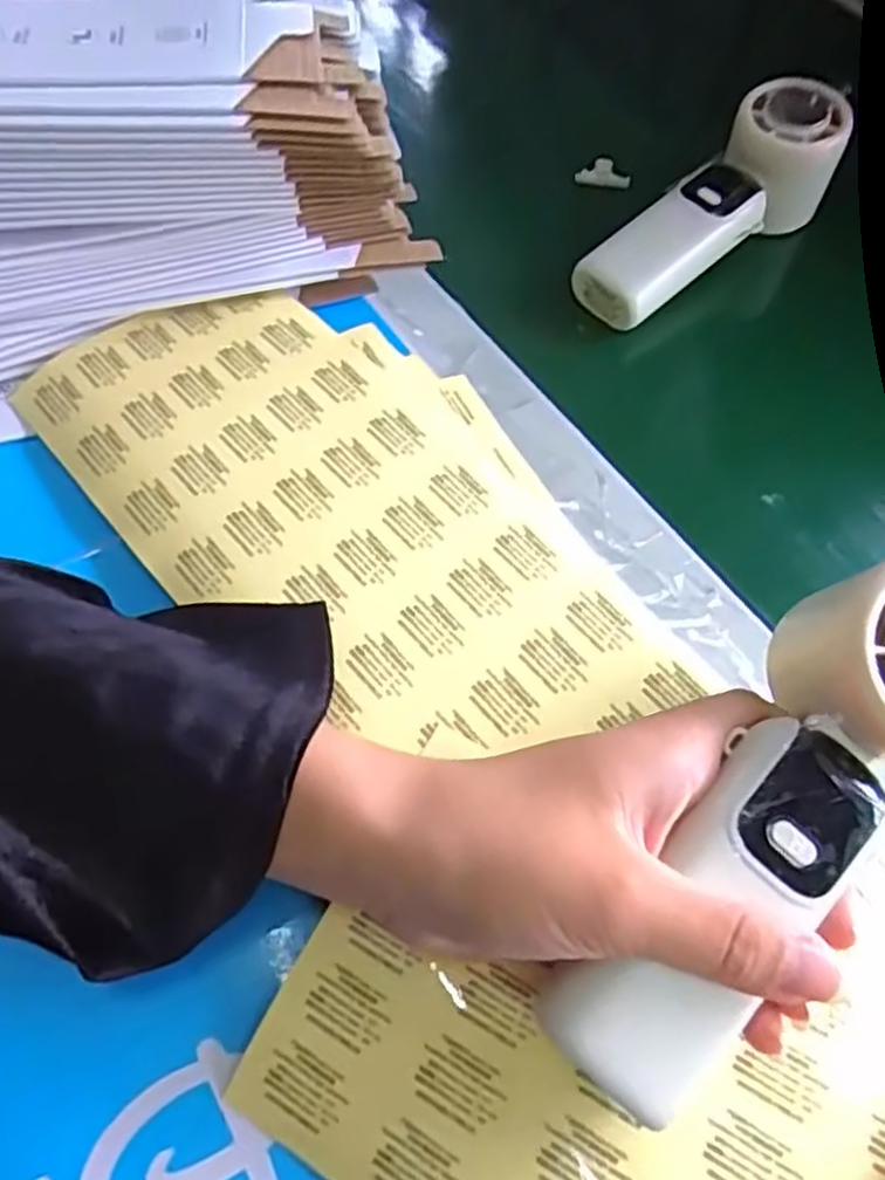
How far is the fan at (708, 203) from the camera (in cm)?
41.9
